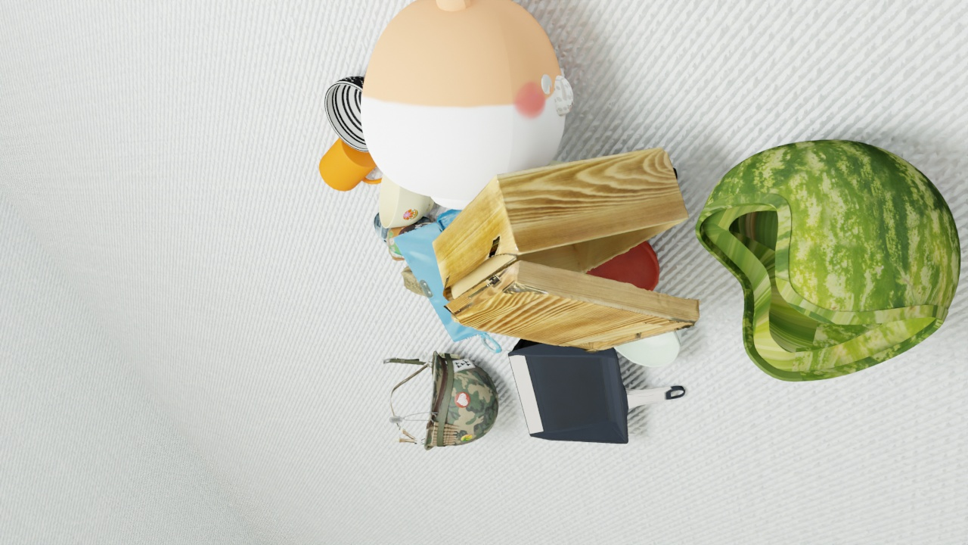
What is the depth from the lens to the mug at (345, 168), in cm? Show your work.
Edge pixels: (319, 164), (375, 164)
Actual span across the line of sight ≈ 9.9 cm
Span in pixels = 375 − 319 = 56 px
Focal length ≈ 690 px
Distance from the camera = focal length × actual span / span in pixels = 690 × 9.9 / 56 = 122.0 cm
